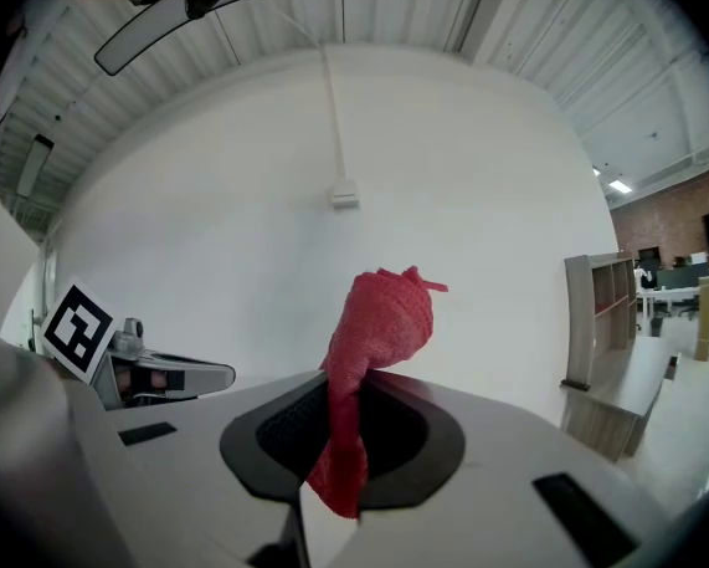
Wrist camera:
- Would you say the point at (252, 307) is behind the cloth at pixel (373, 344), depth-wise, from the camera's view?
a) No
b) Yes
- b
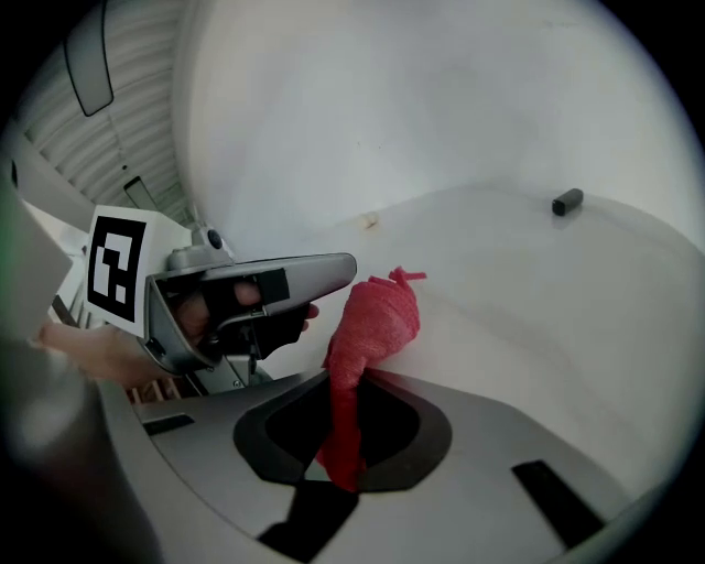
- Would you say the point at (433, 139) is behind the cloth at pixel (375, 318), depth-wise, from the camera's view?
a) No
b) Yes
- b
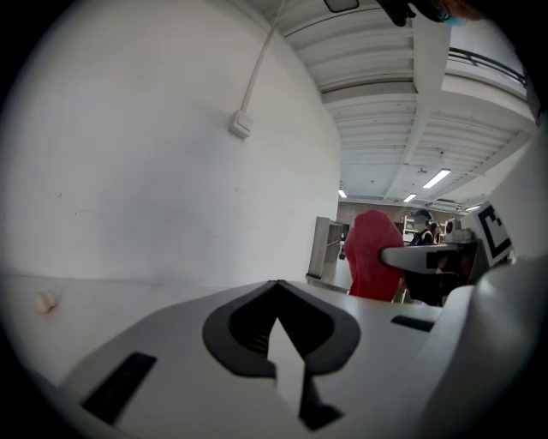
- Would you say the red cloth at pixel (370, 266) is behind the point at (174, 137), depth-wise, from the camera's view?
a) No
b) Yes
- a
